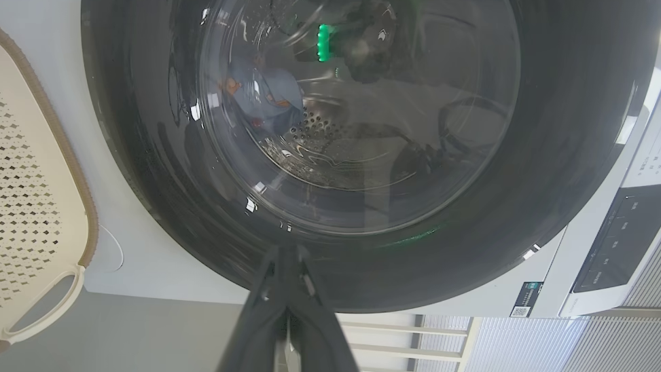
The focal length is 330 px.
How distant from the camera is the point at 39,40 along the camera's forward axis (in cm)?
30.1

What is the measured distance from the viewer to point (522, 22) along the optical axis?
0.275 m

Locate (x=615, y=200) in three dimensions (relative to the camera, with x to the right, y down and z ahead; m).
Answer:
(0.274, 0.014, 0.340)

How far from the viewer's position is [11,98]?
0.309 meters

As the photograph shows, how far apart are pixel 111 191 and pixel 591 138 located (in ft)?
1.606

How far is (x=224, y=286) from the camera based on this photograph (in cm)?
45.2

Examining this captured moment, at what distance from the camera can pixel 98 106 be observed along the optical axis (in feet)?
0.950

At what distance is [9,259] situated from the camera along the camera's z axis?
34.9cm

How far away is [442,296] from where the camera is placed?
0.358 metres

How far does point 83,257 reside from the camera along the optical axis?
14.37 inches

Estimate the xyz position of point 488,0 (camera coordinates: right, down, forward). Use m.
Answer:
(0.126, -0.149, 0.279)

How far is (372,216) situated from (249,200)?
13.4cm

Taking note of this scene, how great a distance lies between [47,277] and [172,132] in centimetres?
23.3

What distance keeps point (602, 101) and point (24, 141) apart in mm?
550

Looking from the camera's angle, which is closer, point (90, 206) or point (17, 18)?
point (17, 18)

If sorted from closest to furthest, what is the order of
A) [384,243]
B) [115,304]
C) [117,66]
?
1. [117,66]
2. [384,243]
3. [115,304]

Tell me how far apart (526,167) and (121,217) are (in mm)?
457

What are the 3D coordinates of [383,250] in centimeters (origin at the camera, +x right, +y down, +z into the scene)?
(5.5, 6.8, 35.4)

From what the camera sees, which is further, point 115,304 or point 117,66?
point 115,304

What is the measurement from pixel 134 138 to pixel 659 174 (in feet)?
1.612

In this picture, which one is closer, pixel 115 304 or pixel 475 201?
pixel 475 201

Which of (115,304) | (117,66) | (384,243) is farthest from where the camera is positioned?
(115,304)

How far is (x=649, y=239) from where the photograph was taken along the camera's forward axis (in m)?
0.363
